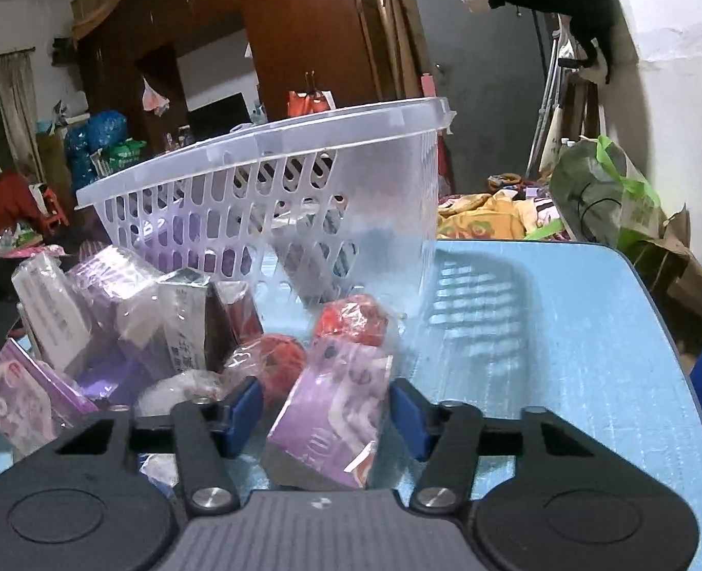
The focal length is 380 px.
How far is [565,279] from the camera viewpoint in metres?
0.25

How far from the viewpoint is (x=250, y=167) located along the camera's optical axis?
0.19 m

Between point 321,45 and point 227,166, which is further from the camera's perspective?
point 321,45

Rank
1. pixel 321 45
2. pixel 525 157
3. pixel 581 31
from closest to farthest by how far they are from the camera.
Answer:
pixel 581 31, pixel 321 45, pixel 525 157

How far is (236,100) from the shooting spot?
2.65 metres

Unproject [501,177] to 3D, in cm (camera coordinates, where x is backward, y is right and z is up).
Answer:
(-155.1, 66.6, 47.5)

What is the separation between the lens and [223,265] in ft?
0.78

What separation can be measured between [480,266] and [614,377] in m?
0.15

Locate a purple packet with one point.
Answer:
[328,425]

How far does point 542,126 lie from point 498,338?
5.578 feet

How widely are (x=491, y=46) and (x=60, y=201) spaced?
12.316 feet

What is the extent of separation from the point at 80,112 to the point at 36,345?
389.6cm

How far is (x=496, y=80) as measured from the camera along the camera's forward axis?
2098 mm

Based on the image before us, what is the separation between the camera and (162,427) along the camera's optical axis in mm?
81

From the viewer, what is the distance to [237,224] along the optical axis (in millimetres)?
215

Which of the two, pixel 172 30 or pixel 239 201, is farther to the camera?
pixel 172 30

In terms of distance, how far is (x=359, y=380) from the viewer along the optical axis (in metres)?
0.13

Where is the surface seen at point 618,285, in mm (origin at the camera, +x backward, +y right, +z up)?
(-227, 194, 1)
